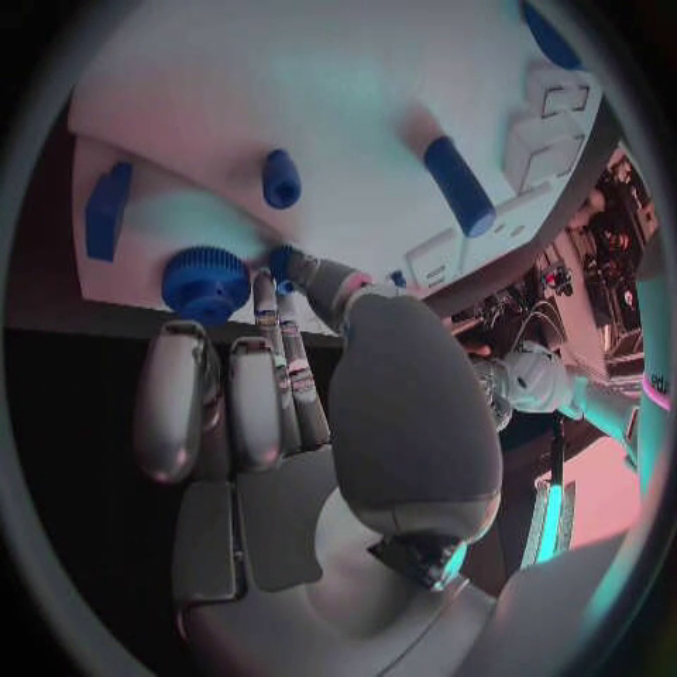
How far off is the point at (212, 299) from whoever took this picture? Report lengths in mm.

101mm

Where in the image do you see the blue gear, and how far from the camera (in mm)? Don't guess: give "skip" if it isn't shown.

(206, 279), 97mm

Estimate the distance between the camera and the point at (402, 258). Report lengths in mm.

174mm

